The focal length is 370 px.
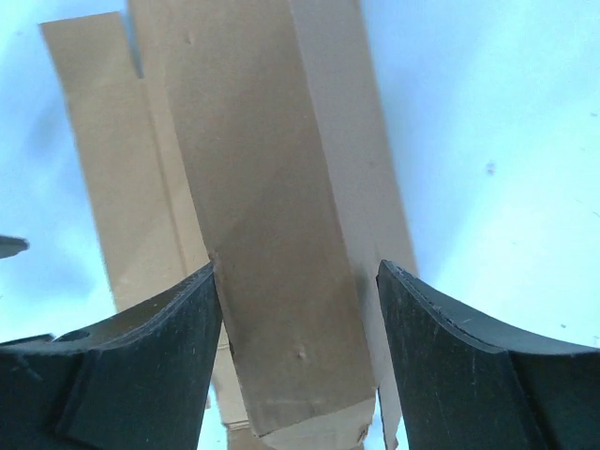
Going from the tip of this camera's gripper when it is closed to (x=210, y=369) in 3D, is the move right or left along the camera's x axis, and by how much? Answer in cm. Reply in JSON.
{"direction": "left", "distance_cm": 3.1}

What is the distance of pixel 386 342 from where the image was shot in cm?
15.4

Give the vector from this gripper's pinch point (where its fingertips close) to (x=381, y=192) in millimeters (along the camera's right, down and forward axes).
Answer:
(42, -33, 49)

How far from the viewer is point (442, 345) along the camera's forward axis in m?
0.082

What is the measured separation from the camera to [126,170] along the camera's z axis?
0.820 feet

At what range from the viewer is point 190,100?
0.134m

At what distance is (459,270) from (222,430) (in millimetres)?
193

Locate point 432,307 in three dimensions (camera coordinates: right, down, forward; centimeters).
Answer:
(3.3, 2.2, 9.5)

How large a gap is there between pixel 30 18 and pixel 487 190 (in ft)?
1.055

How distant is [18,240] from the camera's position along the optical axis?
0.223 metres

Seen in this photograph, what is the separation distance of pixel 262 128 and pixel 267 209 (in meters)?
0.029

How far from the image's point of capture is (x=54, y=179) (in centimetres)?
25.8

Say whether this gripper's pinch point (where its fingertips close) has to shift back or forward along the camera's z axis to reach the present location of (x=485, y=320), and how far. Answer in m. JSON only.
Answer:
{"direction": "back", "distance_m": 0.064}

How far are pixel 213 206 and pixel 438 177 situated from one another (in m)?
0.146

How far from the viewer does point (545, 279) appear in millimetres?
219

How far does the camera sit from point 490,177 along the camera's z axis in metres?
0.220

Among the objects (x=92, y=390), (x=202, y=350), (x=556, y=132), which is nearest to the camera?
(x=92, y=390)

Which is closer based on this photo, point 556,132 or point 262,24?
point 262,24

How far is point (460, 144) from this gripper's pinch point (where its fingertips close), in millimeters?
135

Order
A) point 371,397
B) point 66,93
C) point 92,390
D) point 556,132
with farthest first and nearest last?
point 66,93, point 556,132, point 371,397, point 92,390

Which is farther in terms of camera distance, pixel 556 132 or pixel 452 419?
pixel 556 132

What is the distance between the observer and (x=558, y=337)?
22.0cm

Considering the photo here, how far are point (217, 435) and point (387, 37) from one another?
286 mm

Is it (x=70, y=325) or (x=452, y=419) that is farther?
(x=70, y=325)

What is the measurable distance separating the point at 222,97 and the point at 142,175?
0.141 meters

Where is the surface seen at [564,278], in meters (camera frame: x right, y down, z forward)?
(0.155, 0.034, 0.218)

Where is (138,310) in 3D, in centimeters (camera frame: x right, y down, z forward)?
(-4.2, 2.3, 9.3)
